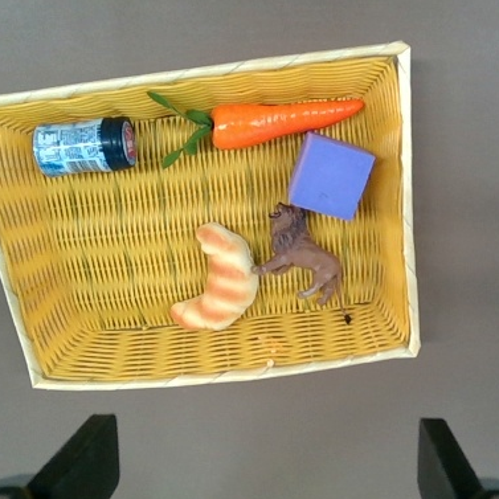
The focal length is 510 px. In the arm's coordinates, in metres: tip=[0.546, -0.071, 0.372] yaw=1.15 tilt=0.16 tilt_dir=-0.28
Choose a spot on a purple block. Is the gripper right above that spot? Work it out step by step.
Purple block: at (332, 171)
Going straight down, the gripper lands at: (284, 210)
Offset right in the image ≈ 0.043 m
Offset up in the image ≈ 0.040 m
Image right, in the arm's axes = (cos(yaw), sin(yaw)) = (cos(1.15), sin(1.15)) = (0.408, 0.913)
Image up, in the arm's axes = (-sin(yaw), cos(yaw)) = (-0.913, 0.408)
Move = offset right · image right + offset up · image up = 0.043 · (0.408, 0.913) + 0.040 · (-0.913, 0.408) = (-0.019, 0.056) m
New position = tip + move = (0.546, -0.071) + (-0.019, 0.056) = (0.527, -0.015) m
Distance to move = √((-0.019)² + 0.056²) = 0.059 m
Lined up (within 0.02 m)? 0.059 ≥ 0.02, so no
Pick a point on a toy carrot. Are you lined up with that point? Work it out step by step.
Toy carrot: at (238, 125)
Going straight down, the gripper lands at: (284, 210)
Offset right in the image ≈ -0.040 m
Offset up in the image ≈ 0.081 m
Image right, in the arm's axes = (cos(yaw), sin(yaw)) = (cos(1.15), sin(1.15)) = (0.408, 0.913)
Image up, in the arm's axes = (-sin(yaw), cos(yaw)) = (-0.913, 0.408)
Move = offset right · image right + offset up · image up = -0.040 · (0.408, 0.913) + 0.081 · (-0.913, 0.408) = (-0.090, -0.003) m
New position = tip + move = (0.546, -0.071) + (-0.090, -0.003) = (0.456, -0.074) m
Distance to move = √((-0.090)² + (-0.003)²) = 0.090 m
Lined up (within 0.02 m)? 0.090 ≥ 0.02, so no
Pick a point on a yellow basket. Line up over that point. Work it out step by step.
Yellow basket: at (97, 253)
Going straight down, the gripper lands at: (284, 210)
Offset right in the image ≈ -0.194 m
Offset up in the image ≈ -0.049 m
Image right, in the arm's axes = (cos(yaw), sin(yaw)) = (cos(1.15), sin(1.15)) = (0.408, 0.913)
Image up, in the arm's axes = (-sin(yaw), cos(yaw)) = (-0.913, 0.408)
Move = offset right · image right + offset up · image up = -0.194 · (0.408, 0.913) + (-0.049) · (-0.913, 0.408) = (-0.034, -0.197) m
New position = tip + move = (0.546, -0.071) + (-0.034, -0.197) = (0.512, -0.268) m
Distance to move = √((-0.034)² + (-0.197)²) = 0.200 m
Lined up before the move (within 0.02 m)? 0.200 ≥ 0.02, so no
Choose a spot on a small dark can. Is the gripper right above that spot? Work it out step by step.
Small dark can: at (97, 144)
Going straight down, the gripper lands at: (284, 210)
Offset right in the image ≈ -0.163 m
Offset up in the image ≈ 0.066 m
Image right, in the arm's axes = (cos(yaw), sin(yaw)) = (cos(1.15), sin(1.15)) = (0.408, 0.913)
Image up, in the arm's axes = (-sin(yaw), cos(yaw)) = (-0.913, 0.408)
Move = offset right · image right + offset up · image up = -0.163 · (0.408, 0.913) + 0.066 · (-0.913, 0.408) = (-0.127, -0.122) m
New position = tip + move = (0.546, -0.071) + (-0.127, -0.122) = (0.419, -0.193) m
Distance to move = √((-0.127)² + (-0.122)²) = 0.176 m
Lined up (within 0.02 m)? 0.176 ≥ 0.02, so no
